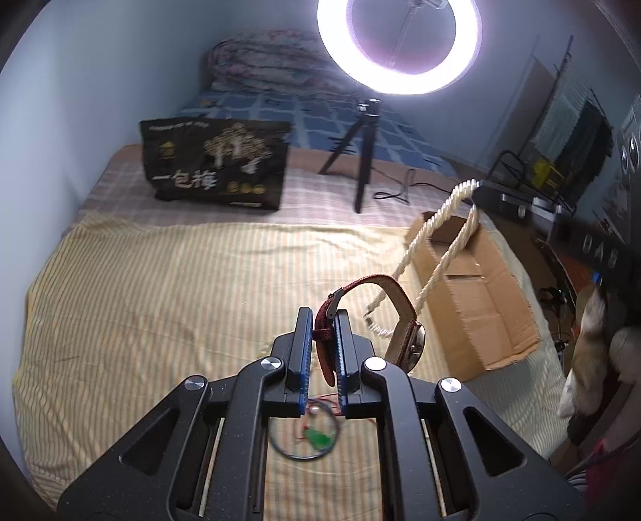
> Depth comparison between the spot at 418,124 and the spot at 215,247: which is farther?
spot at 418,124
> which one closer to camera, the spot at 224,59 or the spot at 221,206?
spot at 221,206
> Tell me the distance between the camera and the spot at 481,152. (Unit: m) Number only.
1.757
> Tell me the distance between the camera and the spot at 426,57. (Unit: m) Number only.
0.267
